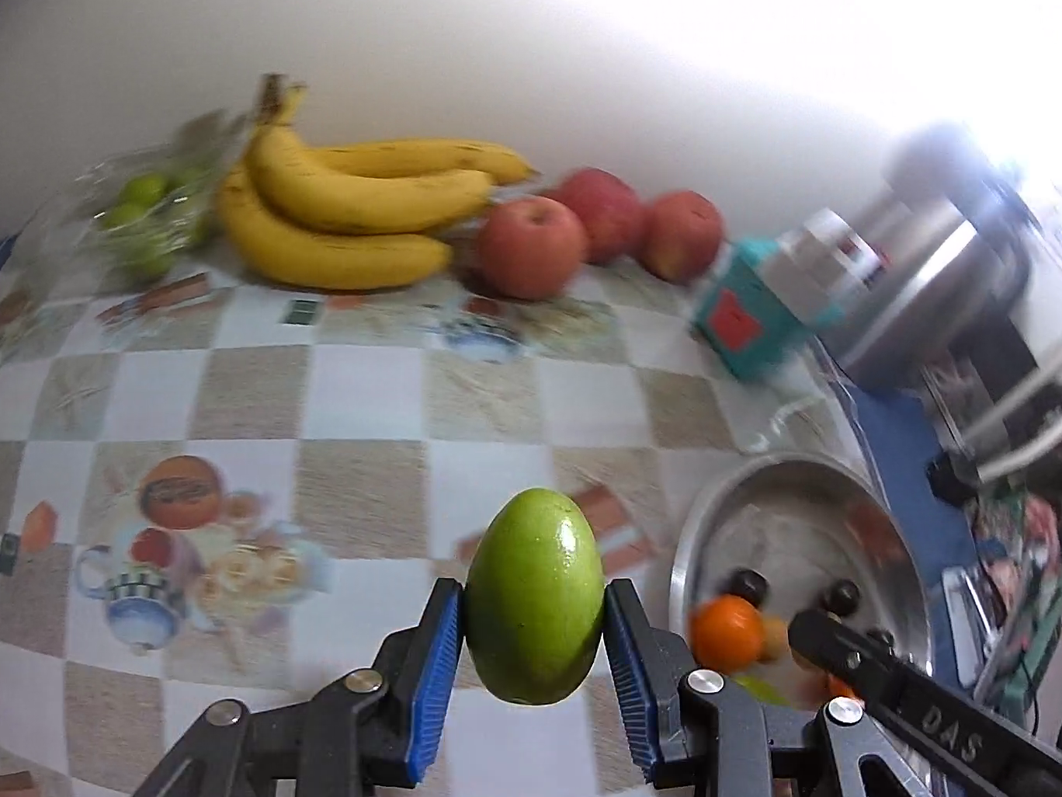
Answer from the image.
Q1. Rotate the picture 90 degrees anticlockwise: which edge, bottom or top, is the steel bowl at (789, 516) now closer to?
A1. top

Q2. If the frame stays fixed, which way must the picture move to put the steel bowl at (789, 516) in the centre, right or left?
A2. left

